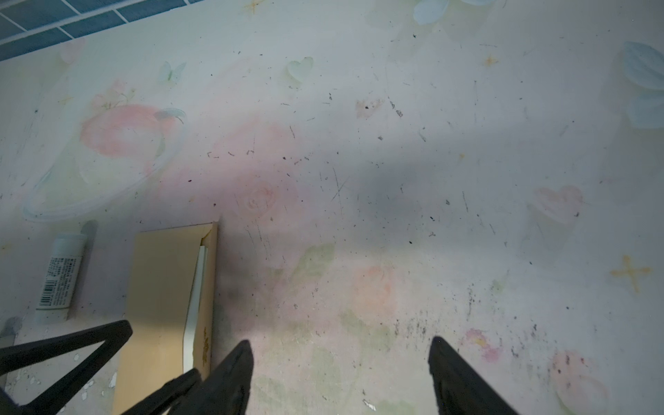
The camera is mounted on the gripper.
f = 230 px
Check whether the gold emblem at x=205, y=345 lies at a greater depth than the white tube at x=61, y=277.
no

Find the real distance, not the image one, between the gold emblem at x=205, y=345 and the white tube at x=61, y=277. No need to be exact.
0.20 m

Say how far the spot at pixel x=399, y=126 is from the spot at pixel x=136, y=242. No need to be exact.
0.33 m

Please compute the straight-line distance between the spot at pixel x=412, y=237 and the spot at pixel x=211, y=249. No need to be exact.
0.21 m

How much distance separates the camera from the spot at pixel x=211, y=249? No need to be exact.
0.26 m

How far does the spot at pixel x=399, y=126 lie from the point of view of this shot? No need to be exact.
0.25 m

For this image, determine the depth of the spot at pixel x=93, y=271. No need to be exact.
0.28 m

